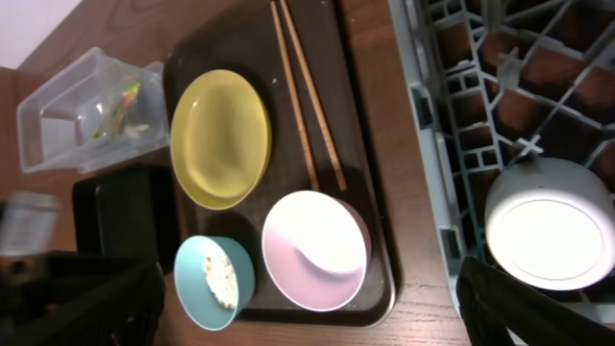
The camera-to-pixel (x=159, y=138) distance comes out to 49.8 centimeters.
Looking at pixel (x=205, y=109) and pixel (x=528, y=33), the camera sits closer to pixel (x=528, y=33).
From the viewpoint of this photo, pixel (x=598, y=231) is 15.5 centimeters away.
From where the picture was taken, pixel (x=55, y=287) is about 22.4 centimeters away.
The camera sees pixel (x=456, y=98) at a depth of 26.6 centimeters.
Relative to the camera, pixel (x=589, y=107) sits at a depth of 22.7 centimeters.
